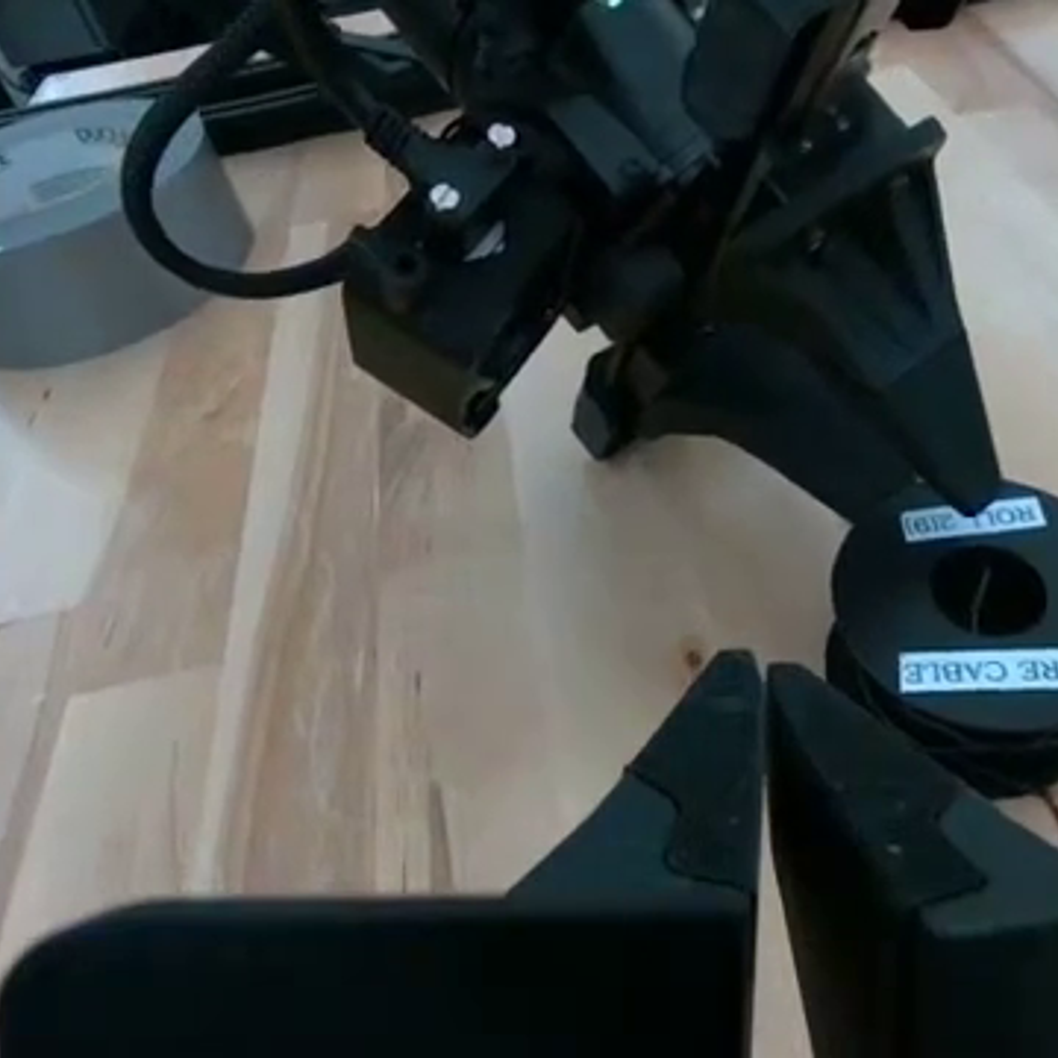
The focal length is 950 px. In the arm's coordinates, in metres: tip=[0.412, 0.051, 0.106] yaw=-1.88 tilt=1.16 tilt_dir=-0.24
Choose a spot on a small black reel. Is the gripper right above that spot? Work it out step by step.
Small black reel: pixel (994, 615)
Going straight down, the gripper lands at: (819, 1023)
Gap right in the picture ≈ 0.048 m
Gap up in the picture ≈ 0.074 m
Picture right, in the arm's axes = (cos(yaw), sin(yaw)) = (cos(-1.88), sin(-1.88)) = (-0.304, -0.953)
Picture up, in the arm's axes = (-sin(yaw), cos(yaw)) = (0.953, -0.304)
Move = gap right × picture right + gap up × picture up = 0.048 × (-0.304, -0.953) + 0.074 × (0.953, -0.304) = (0.056, -0.068) m
Goal = tip + move = (0.412, 0.051) + (0.056, -0.068) = (0.468, -0.017) m
Distance to move = √(0.056² + (-0.068)²) = 0.088 m
Lined up (within 0.02 m)? 0.088 ≥ 0.02, so no
